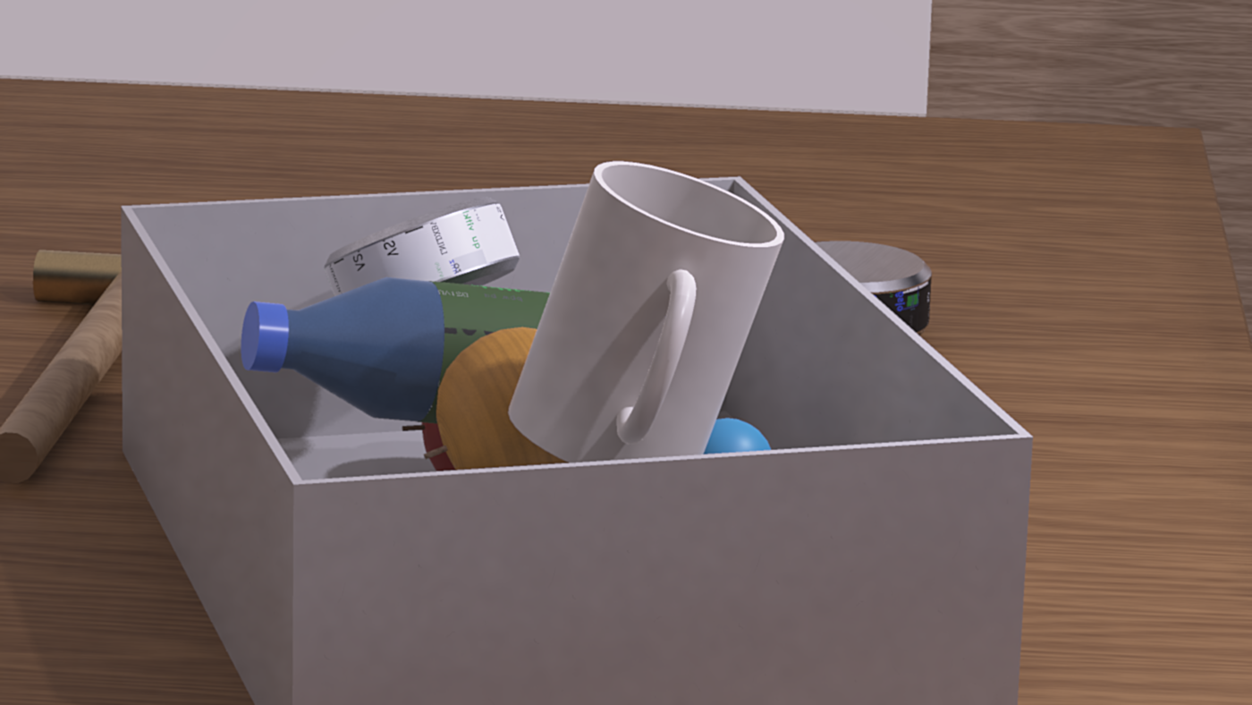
From the camera, how far is the hammer at [72, 360]?
Answer:
about 215 centimetres
camera to the surface at [841, 293] distance pls
Answer:
about 199 centimetres
Depth of the mug at [645, 318] from the viewer?
Answer:
about 178 centimetres
Estimate the distance between the camera and the surface at [83, 503].
Answer:
about 203 centimetres
I need the actual distance from the hammer at [72, 360] to the can at [431, 249], not the on-screen one.
Answer:
about 25 centimetres
So is the surface at [1098, 471] further from the camera than 400 centimetres, would you say? Yes or no?
Answer:
no
